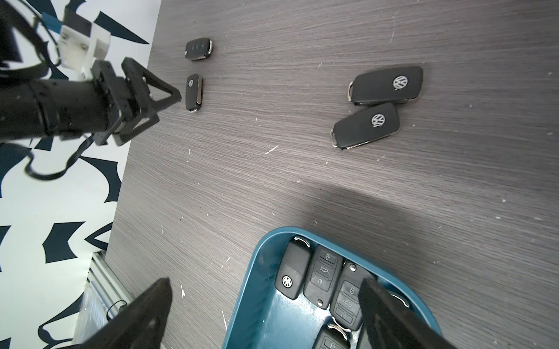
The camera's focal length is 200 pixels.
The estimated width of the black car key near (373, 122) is 3.4 cm.
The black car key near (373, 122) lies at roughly 20.8 cm from the camera.
